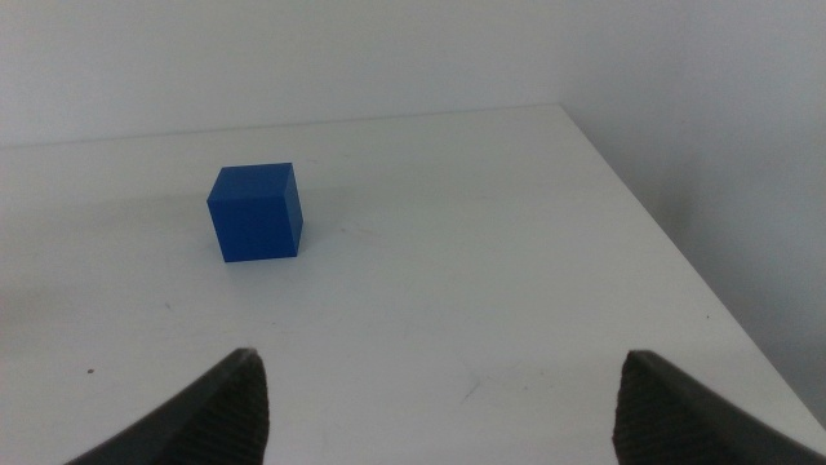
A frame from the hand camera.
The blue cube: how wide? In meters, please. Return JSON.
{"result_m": 0.063}
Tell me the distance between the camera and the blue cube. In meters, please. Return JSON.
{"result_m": 0.391}
